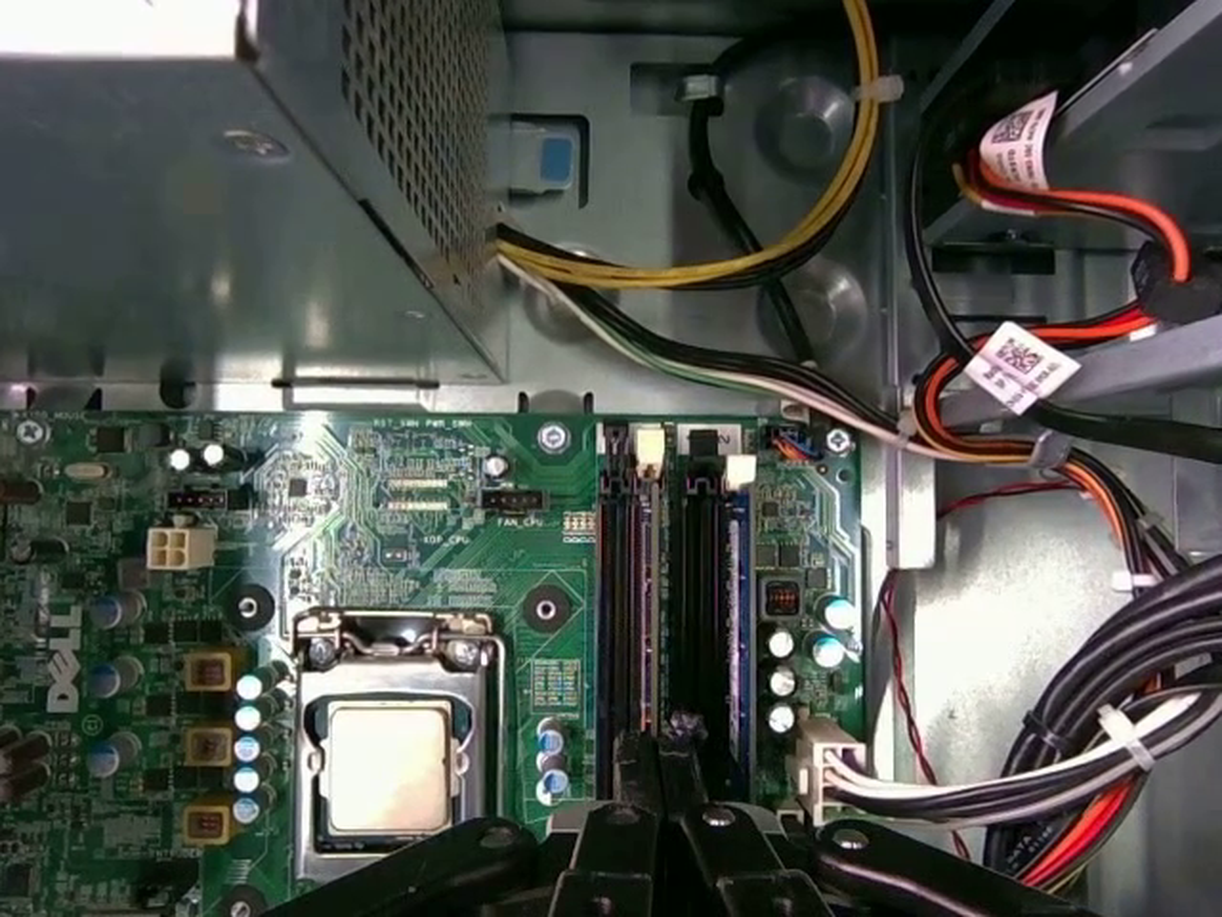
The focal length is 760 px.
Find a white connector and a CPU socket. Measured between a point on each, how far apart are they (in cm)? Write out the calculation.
White connector: pixel (821, 740), depth ≈ 17.1 cm
CPU socket: pixel (401, 688), depth ≈ 18.5 cm
Offset across the image ≈ 10.0 cm
Depth offset = 18.5 − 17.1 = 1.4 cm
Straight-line distance = √(offset across the image² + depth offset²) = √(10.0² + 1.4²) = 10.1 cm
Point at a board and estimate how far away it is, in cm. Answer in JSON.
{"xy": [329, 511], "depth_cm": 19.2}
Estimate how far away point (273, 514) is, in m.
0.192
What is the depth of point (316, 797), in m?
0.183
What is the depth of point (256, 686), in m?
0.182
